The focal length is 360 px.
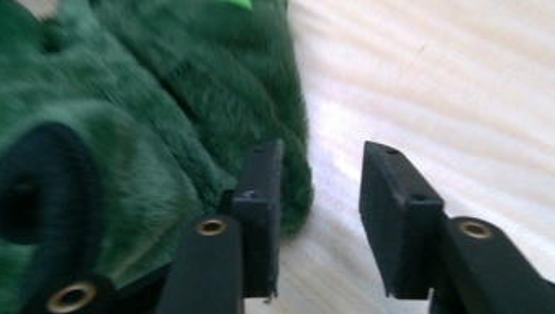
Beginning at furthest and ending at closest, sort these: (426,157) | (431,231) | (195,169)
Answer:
(426,157), (195,169), (431,231)

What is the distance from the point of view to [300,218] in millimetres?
130

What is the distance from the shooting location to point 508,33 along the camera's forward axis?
0.165 m

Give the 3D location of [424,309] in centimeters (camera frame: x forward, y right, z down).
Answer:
(12.2, 5.1, 5.2)

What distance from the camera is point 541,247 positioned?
0.416ft

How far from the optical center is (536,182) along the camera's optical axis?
136 mm

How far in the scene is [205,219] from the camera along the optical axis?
0.069m

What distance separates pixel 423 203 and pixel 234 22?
9.8 cm

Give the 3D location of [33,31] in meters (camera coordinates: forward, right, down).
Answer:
(0.140, -0.096, -0.049)

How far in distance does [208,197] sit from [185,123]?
0.022 m

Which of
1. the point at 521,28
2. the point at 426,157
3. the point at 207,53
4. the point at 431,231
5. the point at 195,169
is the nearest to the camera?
the point at 431,231

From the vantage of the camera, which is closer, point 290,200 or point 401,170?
point 401,170

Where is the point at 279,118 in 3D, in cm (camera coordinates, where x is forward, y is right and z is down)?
(12.0, 0.1, -1.3)

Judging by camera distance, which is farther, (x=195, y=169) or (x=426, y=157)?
(x=426, y=157)

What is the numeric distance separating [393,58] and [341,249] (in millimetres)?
92

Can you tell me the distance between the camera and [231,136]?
0.106m

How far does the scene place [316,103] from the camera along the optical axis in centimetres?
15.7

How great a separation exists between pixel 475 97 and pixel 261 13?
3.92 inches

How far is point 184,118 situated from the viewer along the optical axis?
10.5 centimetres

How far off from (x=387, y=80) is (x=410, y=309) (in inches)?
3.74

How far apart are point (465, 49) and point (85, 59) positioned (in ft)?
0.535

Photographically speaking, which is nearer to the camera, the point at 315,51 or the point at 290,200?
the point at 290,200

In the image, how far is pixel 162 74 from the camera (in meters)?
0.126
